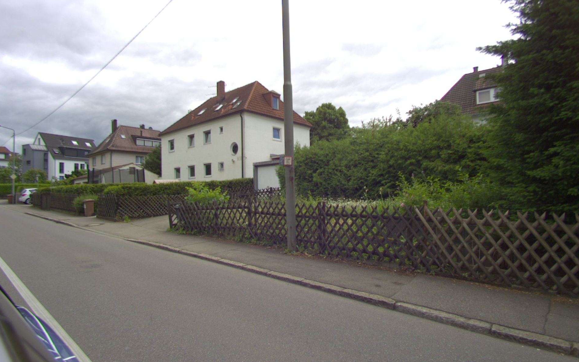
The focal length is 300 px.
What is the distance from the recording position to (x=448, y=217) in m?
4.76

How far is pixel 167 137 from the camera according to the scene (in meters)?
31.1

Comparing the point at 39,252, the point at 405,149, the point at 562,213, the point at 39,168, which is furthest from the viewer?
the point at 39,168

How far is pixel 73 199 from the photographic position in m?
18.4

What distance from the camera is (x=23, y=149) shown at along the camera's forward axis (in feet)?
210

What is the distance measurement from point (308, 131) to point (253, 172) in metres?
11.1

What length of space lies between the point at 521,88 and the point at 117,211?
594 inches

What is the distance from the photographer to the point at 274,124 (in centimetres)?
2596

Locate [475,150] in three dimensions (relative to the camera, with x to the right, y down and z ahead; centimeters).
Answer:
(482, -76, 795)

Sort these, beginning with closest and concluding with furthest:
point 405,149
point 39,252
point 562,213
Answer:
point 562,213 → point 39,252 → point 405,149

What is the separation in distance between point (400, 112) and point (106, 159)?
39.6 metres

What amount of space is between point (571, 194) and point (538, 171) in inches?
23.6

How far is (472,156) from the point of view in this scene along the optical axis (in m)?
8.02

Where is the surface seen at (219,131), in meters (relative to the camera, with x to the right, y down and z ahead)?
(-5.84, -4.04, 25.45)

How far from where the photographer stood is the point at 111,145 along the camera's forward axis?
1665 inches

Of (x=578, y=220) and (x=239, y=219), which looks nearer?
(x=578, y=220)

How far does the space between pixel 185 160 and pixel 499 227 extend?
27458mm

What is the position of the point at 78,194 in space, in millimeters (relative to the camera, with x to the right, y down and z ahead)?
(-12864, 802, 18349)

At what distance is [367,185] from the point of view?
10055 millimetres

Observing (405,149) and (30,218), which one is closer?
(405,149)

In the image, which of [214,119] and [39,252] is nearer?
[39,252]

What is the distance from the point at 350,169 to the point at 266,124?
618 inches

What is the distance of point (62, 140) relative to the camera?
69.2 m
